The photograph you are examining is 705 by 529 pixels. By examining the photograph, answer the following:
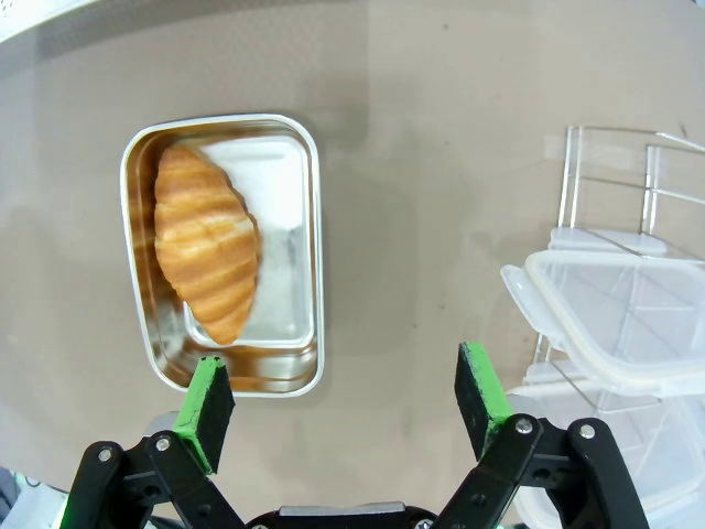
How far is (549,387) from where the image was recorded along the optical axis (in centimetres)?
30.9

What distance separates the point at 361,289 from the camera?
0.981 feet

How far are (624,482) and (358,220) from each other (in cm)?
24.3

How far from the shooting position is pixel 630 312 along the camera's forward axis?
300mm

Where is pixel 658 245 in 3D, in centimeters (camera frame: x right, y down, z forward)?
(26.9, -2.3, 28.6)

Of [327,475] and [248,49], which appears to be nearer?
[248,49]

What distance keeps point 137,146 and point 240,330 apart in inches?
5.97

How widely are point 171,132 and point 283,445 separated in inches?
10.94

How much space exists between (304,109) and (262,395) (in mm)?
220

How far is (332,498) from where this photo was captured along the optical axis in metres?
0.35

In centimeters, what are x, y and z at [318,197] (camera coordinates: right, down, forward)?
(-2.6, -5.1, 27.1)

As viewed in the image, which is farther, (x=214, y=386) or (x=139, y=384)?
(x=139, y=384)

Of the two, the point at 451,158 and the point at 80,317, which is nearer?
the point at 451,158

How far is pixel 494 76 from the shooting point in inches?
10.22

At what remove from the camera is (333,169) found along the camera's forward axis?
0.913 feet

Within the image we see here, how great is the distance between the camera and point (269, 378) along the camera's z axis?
1.030ft

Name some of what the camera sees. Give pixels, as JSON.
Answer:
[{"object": "clear lids", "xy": [617, 319]}]

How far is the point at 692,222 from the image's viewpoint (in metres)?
0.28
